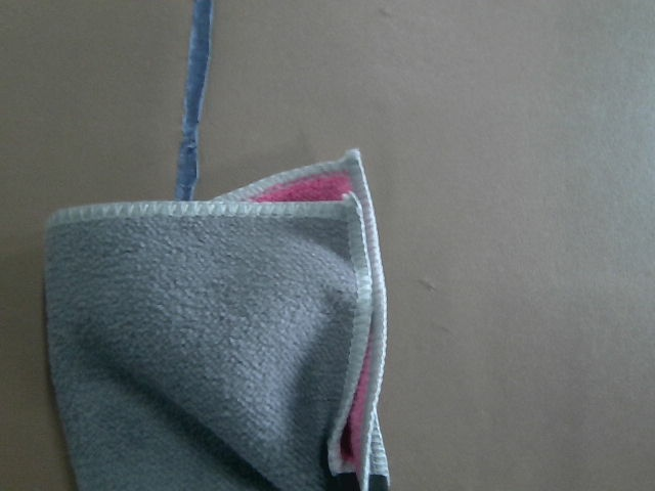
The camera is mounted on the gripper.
Prompt: Which sits further from the lens, the surface at <82, 355> or the surface at <148, 130>?
Response: the surface at <148, 130>

Prompt: Which sits further from the lens, the surface at <60, 286> or the surface at <630, 124>?
Response: the surface at <630, 124>

Prompt: Let me check the distance from the surface at <106, 91> to the surface at <60, 286>. (in mm)
Response: 86 millimetres

